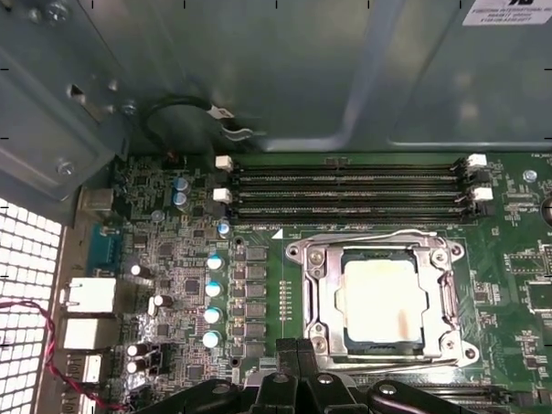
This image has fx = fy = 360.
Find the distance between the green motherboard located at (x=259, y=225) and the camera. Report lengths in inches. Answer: 8.5 inches.
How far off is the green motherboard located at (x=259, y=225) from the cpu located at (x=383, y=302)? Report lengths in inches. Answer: 3.2 inches.
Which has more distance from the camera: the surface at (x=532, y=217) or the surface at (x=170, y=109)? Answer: The surface at (x=532, y=217).
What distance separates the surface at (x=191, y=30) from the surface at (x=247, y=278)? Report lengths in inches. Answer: 5.0 inches.
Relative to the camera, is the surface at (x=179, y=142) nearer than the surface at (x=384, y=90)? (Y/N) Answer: N.
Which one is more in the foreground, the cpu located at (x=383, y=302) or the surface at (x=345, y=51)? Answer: The surface at (x=345, y=51).
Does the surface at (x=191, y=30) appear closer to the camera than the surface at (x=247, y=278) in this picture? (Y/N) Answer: Y.
